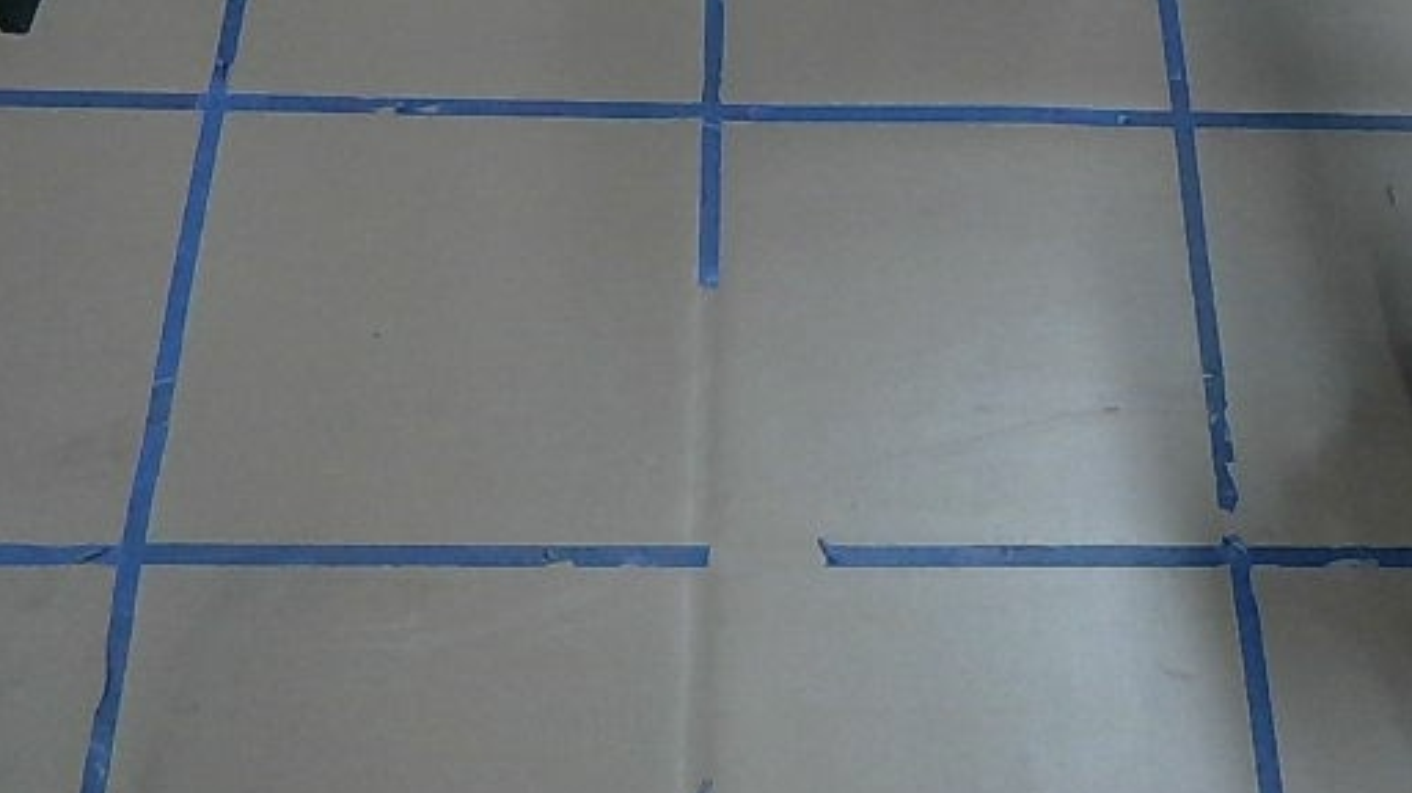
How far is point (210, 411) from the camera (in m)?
0.875
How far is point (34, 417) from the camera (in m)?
0.871
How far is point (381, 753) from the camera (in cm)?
80.3
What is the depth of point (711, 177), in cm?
95.2
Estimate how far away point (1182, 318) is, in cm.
92.9
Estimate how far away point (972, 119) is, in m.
0.981
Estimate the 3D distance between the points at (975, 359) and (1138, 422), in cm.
8.1
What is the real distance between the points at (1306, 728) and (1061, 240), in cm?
25.9
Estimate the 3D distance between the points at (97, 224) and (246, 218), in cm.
6.9
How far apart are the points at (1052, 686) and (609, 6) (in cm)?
41.8
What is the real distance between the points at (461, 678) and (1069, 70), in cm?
43.0
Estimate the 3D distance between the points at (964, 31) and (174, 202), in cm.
40.5
